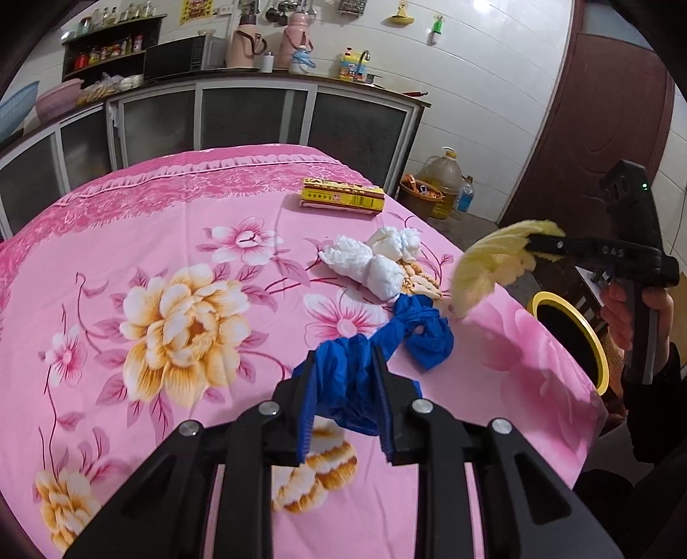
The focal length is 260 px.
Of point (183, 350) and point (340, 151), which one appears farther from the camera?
point (340, 151)

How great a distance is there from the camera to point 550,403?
0.205m

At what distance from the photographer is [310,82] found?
894mm

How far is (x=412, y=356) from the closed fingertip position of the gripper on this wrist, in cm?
12.1

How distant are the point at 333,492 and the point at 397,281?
0.200m

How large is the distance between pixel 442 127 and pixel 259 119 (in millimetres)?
1239

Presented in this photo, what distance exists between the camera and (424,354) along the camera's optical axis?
0.222 meters

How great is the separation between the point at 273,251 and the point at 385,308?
0.453 feet

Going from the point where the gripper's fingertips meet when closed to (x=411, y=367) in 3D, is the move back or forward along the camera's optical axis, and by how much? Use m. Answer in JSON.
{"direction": "forward", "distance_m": 0.091}

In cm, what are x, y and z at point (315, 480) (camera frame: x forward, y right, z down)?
(13.9, -1.8, 12.1)

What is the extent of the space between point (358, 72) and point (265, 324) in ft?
5.468

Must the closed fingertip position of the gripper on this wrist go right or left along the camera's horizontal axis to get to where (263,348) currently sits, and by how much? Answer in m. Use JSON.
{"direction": "left", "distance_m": 0.064}

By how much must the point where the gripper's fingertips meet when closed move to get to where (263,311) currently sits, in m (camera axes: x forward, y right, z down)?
(0.099, -0.071, -0.018)

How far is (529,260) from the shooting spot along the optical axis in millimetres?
207

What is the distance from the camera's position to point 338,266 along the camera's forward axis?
10.50 inches

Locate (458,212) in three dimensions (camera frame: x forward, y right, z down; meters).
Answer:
(1.861, 0.897, -0.627)

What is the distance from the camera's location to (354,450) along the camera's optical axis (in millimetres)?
159

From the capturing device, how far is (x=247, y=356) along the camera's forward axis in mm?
194

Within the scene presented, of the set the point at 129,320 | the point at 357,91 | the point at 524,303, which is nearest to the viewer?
the point at 129,320

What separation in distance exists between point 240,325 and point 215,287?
51 millimetres

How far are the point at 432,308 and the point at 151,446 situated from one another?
28.2 centimetres

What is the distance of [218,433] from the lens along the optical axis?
0.071m

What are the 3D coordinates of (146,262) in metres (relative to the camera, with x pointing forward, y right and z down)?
(0.231, -0.219, -0.034)

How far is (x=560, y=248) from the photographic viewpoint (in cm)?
18.0

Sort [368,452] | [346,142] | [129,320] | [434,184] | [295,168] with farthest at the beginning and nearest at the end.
1. [434,184]
2. [346,142]
3. [295,168]
4. [129,320]
5. [368,452]

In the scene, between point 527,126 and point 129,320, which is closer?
point 129,320

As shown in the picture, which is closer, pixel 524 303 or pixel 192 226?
pixel 192 226
